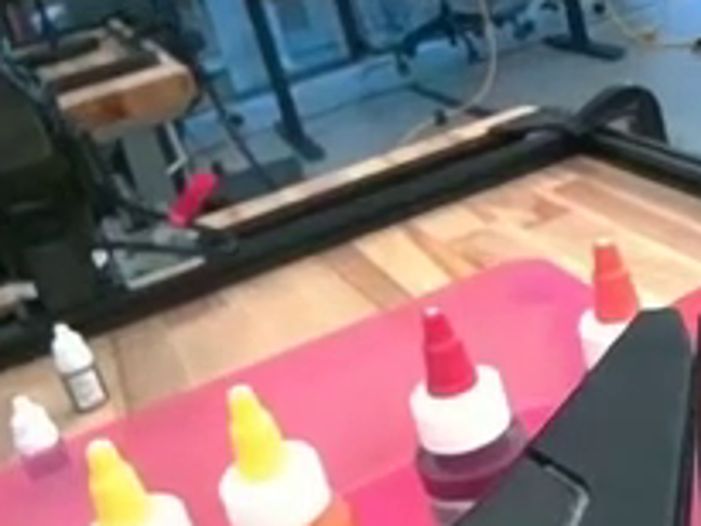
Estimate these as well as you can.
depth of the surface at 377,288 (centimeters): 68.6
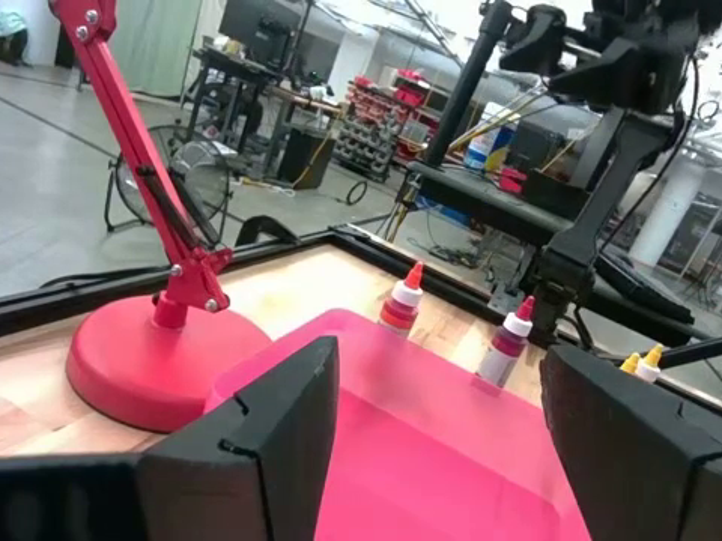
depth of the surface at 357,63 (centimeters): 439.1
